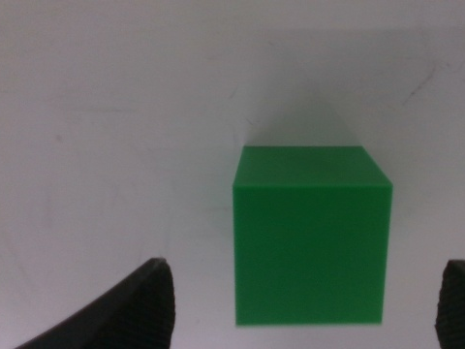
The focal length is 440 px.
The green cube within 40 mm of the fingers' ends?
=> Yes.
